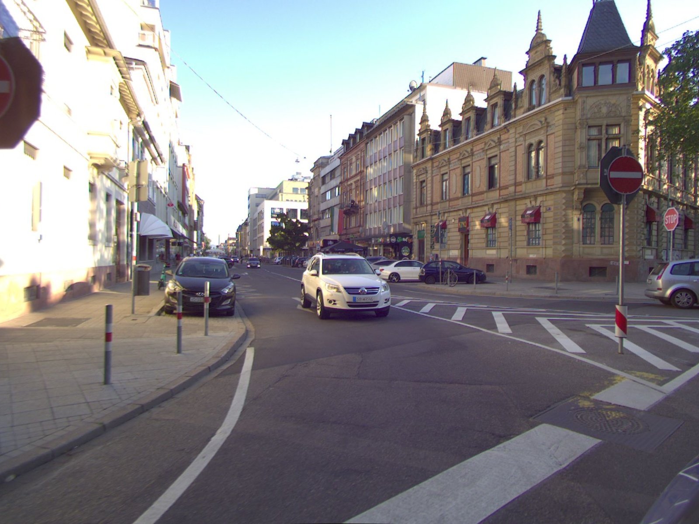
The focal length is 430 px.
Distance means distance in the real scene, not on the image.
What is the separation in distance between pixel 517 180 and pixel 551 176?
3.74m

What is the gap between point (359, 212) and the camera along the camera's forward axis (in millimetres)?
57259

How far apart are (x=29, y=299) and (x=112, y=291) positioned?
18.0 ft

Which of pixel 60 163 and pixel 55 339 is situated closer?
pixel 55 339

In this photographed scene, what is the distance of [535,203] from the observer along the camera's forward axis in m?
26.7

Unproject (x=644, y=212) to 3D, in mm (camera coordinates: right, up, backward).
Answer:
(16259, 2663, -24078)

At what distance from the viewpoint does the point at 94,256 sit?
15259 millimetres

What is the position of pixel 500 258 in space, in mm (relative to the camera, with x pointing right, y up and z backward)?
(10407, 213, -30018)

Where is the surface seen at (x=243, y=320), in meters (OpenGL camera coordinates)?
(-2.54, -1.36, -10.46)

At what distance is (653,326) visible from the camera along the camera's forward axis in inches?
372

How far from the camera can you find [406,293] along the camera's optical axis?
705 inches

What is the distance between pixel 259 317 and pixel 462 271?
1673cm

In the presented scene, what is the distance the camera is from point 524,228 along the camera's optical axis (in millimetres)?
27669

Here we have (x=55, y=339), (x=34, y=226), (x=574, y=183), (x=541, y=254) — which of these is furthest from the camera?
(x=541, y=254)

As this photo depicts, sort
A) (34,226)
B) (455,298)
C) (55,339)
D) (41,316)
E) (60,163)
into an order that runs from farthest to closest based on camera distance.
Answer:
(455,298) → (60,163) → (34,226) → (41,316) → (55,339)

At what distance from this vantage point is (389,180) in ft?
154

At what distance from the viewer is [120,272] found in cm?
2104

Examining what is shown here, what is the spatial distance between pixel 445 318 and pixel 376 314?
6.26 feet

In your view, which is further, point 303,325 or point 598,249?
point 598,249

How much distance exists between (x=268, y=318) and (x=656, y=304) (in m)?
12.3

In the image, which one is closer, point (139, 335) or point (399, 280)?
point (139, 335)

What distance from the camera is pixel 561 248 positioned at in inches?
978

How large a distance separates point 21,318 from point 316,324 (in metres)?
5.96
